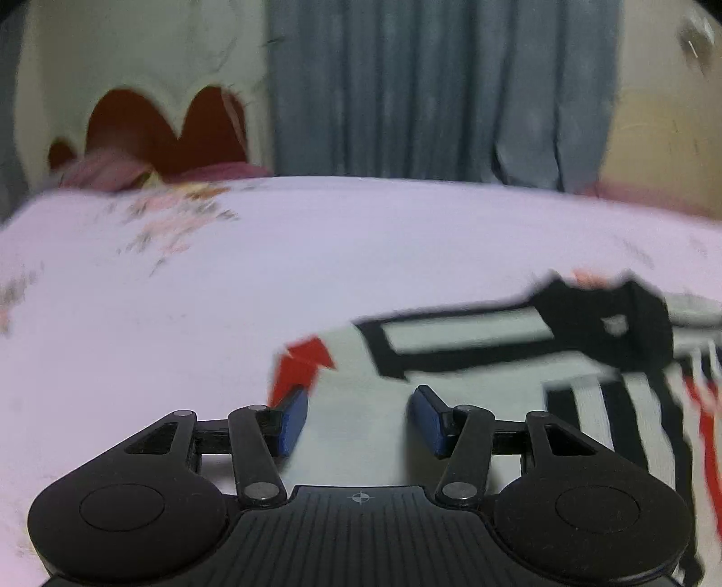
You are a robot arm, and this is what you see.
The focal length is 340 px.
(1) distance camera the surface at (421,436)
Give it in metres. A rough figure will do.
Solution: 0.14 metres.
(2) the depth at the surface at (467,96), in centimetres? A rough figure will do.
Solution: 116 centimetres.
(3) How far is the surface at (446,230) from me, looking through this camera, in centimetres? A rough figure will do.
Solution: 31 centimetres.
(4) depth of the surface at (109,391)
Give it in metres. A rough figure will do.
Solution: 0.16 metres.
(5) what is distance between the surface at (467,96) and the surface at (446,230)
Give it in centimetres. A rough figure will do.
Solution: 123 centimetres.
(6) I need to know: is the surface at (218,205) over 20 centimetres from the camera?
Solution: Yes.
